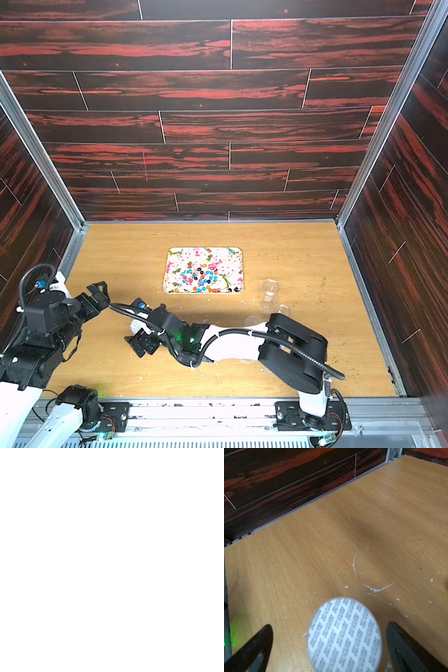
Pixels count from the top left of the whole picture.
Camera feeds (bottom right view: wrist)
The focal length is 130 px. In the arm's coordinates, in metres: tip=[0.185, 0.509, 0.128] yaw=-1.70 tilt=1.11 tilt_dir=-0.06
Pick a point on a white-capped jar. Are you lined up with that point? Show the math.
White-capped jar: at (344, 634)
Where the gripper would land if lowered straight down: (328, 630)
Offset right in the image ≈ 0.011 m
Offset up in the image ≈ -0.003 m
Image right, in the arm's axes = (cos(yaw), sin(yaw)) = (cos(-1.70), sin(-1.70)) = (-0.129, -0.992)
Image up, in the arm's axes = (-sin(yaw), cos(yaw)) = (0.992, -0.129)
Move = offset right × image right + offset up × image up = 0.011 × (-0.129, -0.992) + (-0.003) × (0.992, -0.129) = (-0.004, -0.011) m
New position = tip + move = (0.185, 0.509) + (-0.004, -0.011) = (0.181, 0.498) m
Distance to move = √((-0.004)² + (-0.011)²) = 0.012 m
Lined up (within 0.02 m)? 0.012 < 0.02, so yes
